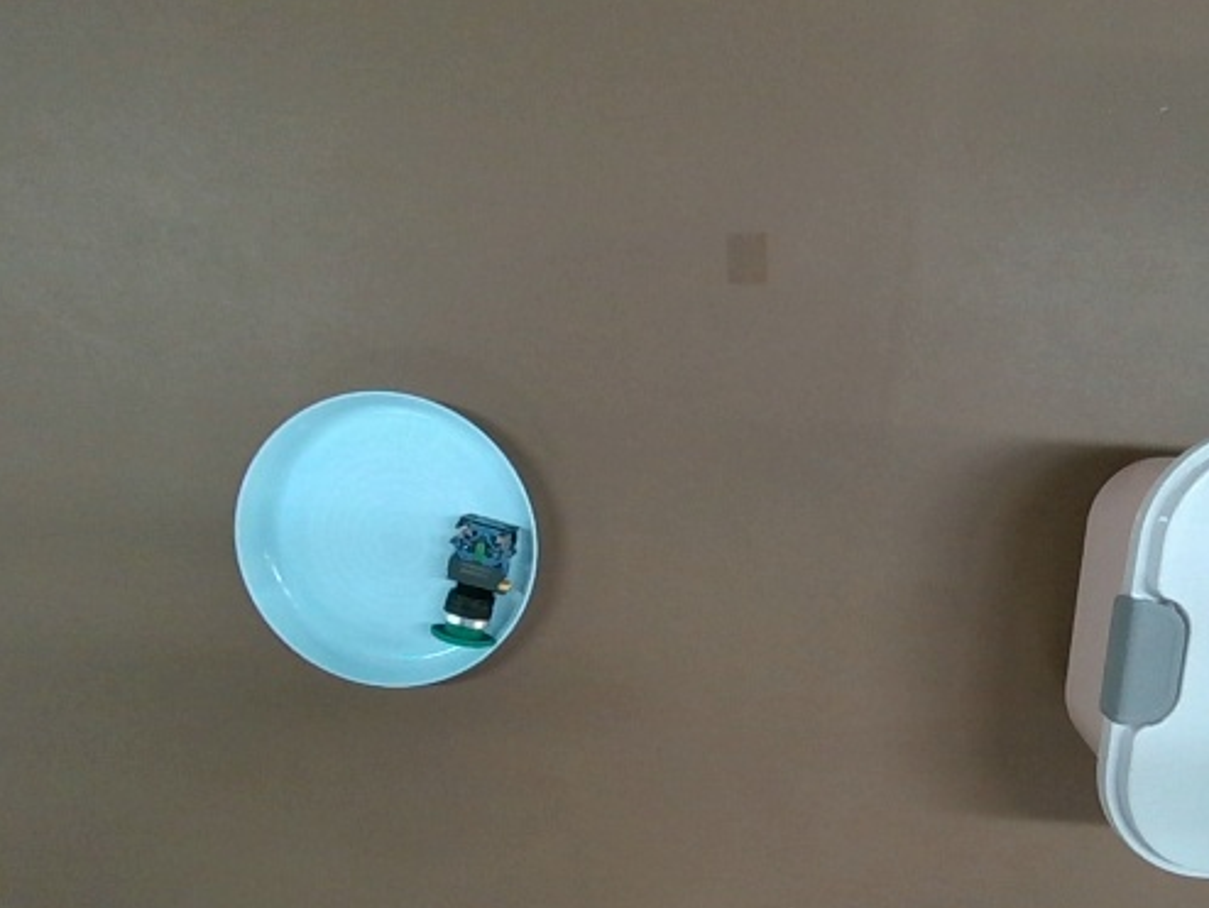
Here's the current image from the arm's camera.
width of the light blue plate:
0.182 metres
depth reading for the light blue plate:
0.590 metres
